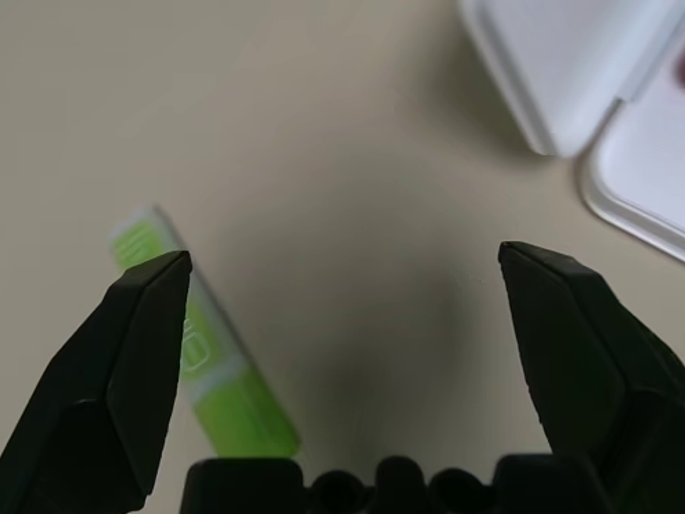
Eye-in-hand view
Say the depth of point (684, 434). Roughly is fine.
7 cm.
Say the depth of point (402, 54). Roughly is fine.
20 cm.
Say the depth of point (640, 205). Roughly is fine.
18 cm.
Say the depth of point (568, 230). Roughly is fine.
18 cm.
Say the depth of point (433, 144). Roughly is fine.
19 cm.
